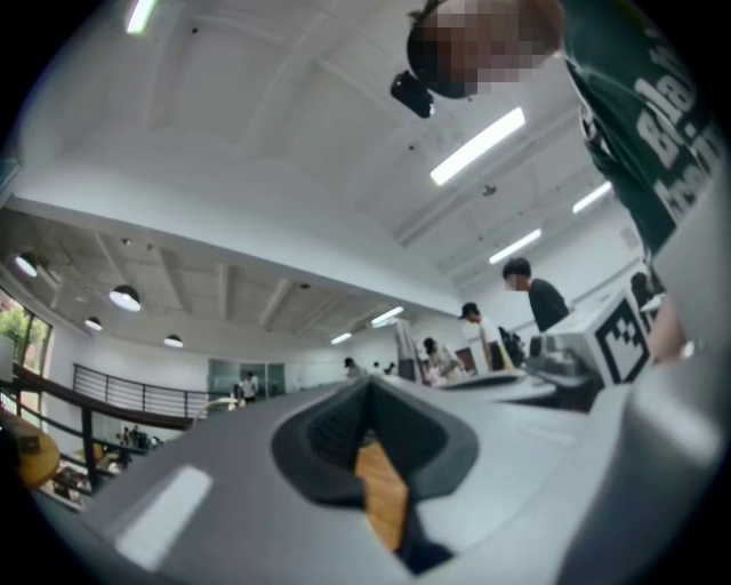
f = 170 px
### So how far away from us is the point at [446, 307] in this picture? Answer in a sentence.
I'd estimate 3.35 m.

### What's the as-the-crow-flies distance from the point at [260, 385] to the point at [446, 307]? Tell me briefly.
Best guess: 6.36 m.

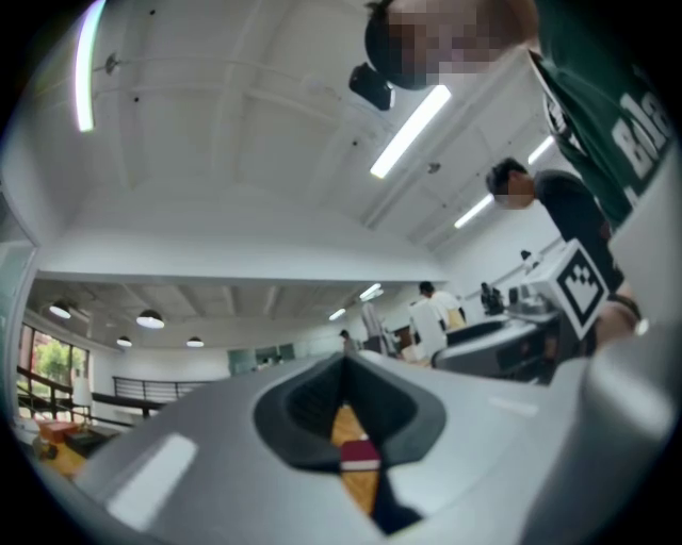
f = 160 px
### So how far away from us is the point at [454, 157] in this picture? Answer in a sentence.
I'd estimate 2.23 m.

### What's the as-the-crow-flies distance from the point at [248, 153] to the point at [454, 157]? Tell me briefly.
Best guess: 3.42 m.

